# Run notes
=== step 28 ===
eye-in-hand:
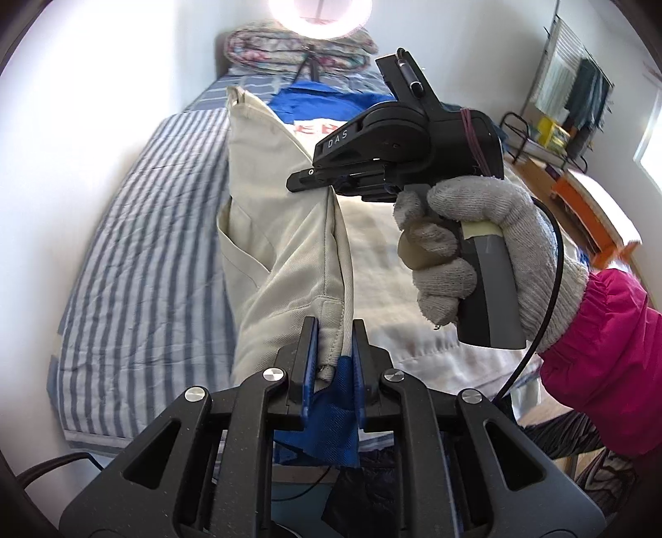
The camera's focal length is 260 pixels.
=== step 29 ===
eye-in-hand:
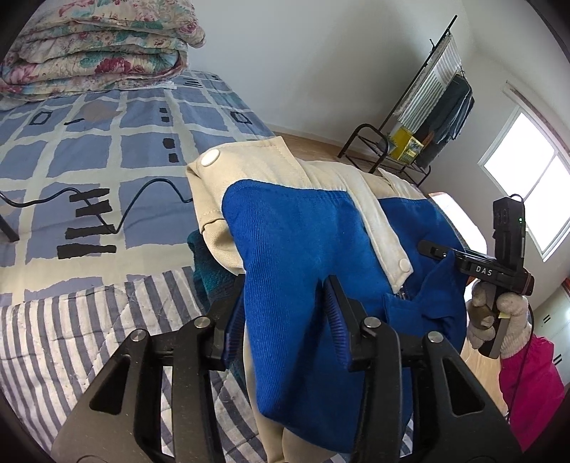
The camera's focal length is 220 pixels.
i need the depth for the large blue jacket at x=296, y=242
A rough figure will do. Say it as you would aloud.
Five inches
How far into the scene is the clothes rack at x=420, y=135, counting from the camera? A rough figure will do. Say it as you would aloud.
Seventy-five inches
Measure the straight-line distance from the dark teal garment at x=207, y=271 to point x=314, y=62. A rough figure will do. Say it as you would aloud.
Sixty-three inches
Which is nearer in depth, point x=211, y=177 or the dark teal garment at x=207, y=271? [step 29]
Point x=211, y=177
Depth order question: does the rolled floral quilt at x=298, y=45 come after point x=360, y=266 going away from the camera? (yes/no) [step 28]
Yes
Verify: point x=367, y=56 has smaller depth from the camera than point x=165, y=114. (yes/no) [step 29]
No
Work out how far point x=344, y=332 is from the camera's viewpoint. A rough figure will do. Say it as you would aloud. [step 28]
Five inches
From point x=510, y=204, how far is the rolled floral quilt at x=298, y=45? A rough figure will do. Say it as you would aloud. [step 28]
Fifty-one inches
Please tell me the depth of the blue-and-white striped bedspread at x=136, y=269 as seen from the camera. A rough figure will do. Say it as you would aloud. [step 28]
Nine inches
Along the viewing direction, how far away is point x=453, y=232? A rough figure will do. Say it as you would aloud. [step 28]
Five inches
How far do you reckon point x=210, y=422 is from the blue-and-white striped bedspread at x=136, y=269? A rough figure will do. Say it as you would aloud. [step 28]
Eleven inches
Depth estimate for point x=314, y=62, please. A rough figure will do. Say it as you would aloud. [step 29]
Forty-seven inches
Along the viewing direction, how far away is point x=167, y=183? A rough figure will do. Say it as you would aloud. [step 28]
Thirteen inches
